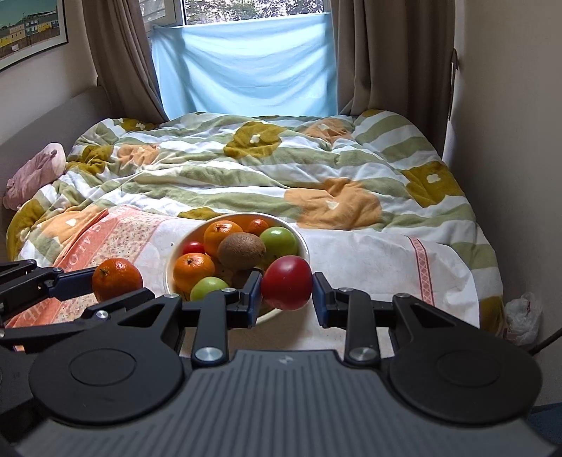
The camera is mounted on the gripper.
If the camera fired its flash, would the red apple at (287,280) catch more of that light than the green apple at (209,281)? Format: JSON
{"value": "yes"}
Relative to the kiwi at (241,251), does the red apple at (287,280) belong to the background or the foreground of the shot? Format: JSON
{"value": "the foreground"}
